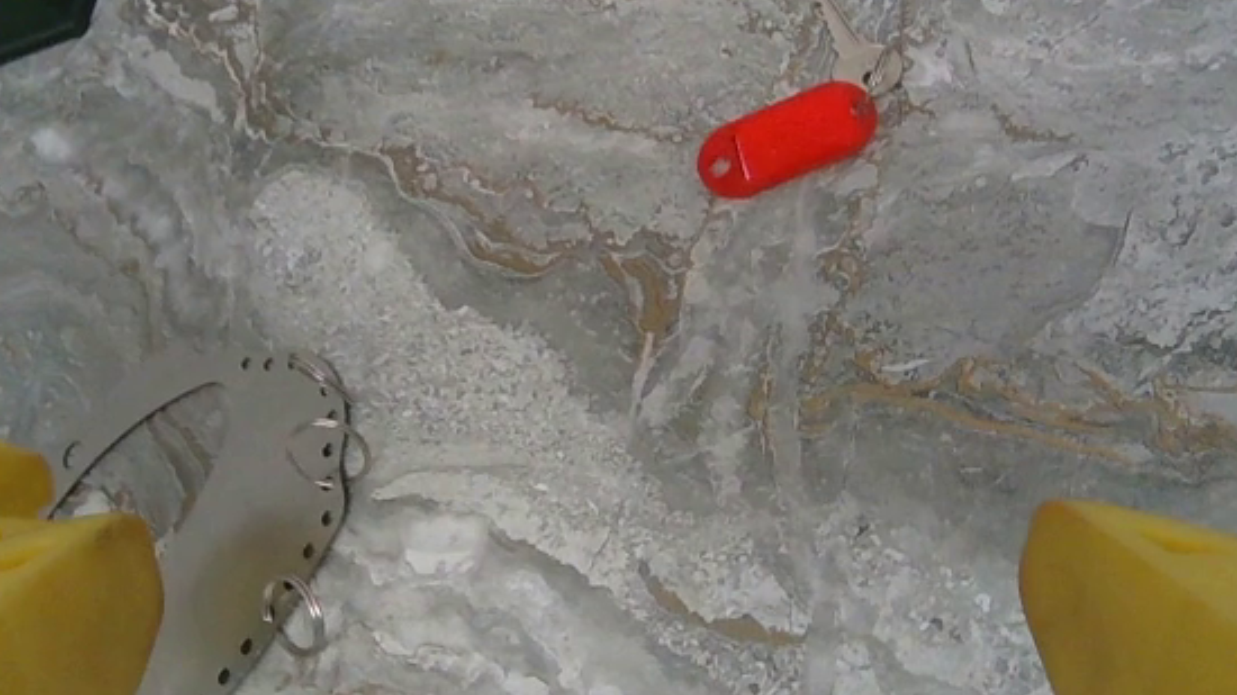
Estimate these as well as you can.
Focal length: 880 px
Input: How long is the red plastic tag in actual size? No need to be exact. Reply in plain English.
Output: The object referred to as the red plastic tag is roughly 5cm long.
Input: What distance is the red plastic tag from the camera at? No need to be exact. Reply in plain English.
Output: The camera's distance to the red plastic tag comes out to 23cm.
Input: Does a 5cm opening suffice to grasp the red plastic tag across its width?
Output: yep
